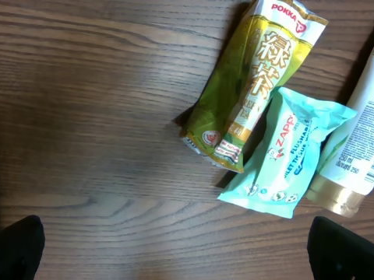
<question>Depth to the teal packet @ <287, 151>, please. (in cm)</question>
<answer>Its depth is about 22.3cm.</answer>
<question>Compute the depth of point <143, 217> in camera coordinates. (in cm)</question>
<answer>Its depth is about 25.8cm.</answer>
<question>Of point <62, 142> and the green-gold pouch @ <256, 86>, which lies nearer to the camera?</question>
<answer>Going with the green-gold pouch @ <256, 86>.</answer>
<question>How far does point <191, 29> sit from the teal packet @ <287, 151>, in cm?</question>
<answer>Somewhere around 13.4cm.</answer>
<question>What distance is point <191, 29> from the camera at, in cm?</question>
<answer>Maybe 21.5cm.</answer>
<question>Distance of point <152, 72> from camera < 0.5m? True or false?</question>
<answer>True.</answer>
